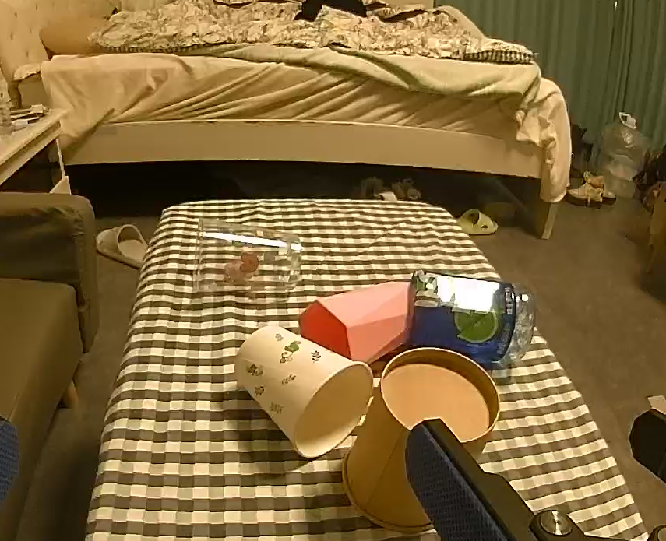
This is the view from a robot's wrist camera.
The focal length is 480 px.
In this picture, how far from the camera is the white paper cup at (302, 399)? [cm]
28.3 cm, roughly.

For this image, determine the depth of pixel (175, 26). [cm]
It's 143.3 cm away.

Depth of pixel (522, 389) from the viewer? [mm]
392 mm.

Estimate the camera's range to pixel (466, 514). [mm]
85 mm, roughly.

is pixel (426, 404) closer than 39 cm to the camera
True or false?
true

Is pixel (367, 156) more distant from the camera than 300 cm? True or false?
false

